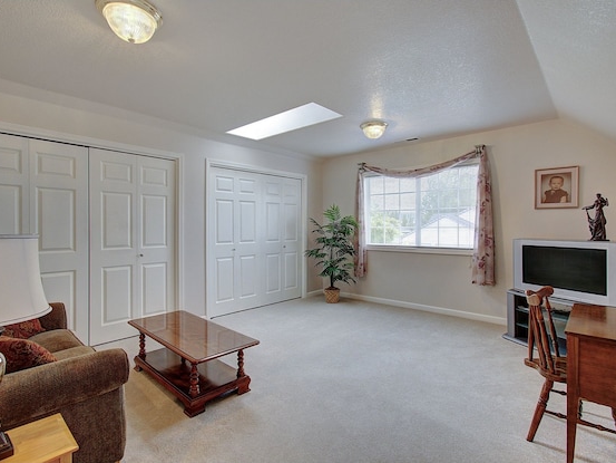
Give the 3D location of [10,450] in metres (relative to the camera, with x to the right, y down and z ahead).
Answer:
(-1.01, 0.74, 1.09)

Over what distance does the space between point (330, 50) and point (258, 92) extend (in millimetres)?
916

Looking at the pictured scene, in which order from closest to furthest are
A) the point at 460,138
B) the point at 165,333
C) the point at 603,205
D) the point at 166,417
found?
1. the point at 166,417
2. the point at 165,333
3. the point at 603,205
4. the point at 460,138

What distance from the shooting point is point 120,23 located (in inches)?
69.3

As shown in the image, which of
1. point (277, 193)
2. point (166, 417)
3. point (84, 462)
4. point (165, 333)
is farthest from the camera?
point (277, 193)

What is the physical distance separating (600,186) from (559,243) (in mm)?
878

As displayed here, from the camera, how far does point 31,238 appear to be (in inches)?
44.2

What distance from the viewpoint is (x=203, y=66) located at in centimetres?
244

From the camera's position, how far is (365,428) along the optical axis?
198cm

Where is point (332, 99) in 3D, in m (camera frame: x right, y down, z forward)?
(0.23, -1.24, 3.06)

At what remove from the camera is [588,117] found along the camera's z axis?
3.08m

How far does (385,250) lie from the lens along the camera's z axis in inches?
201

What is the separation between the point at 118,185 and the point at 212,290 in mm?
1712

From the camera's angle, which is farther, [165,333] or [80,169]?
[80,169]

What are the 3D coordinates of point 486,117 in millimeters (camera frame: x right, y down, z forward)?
(1962, -1254, 3593)

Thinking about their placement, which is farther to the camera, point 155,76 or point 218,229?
point 218,229

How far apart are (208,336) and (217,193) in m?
2.38

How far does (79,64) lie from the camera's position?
2405 mm

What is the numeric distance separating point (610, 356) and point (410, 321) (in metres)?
2.75

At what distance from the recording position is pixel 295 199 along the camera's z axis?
5.50m

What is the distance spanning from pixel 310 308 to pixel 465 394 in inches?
107

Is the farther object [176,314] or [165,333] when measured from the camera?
[176,314]

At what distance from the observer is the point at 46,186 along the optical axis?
9.91 feet
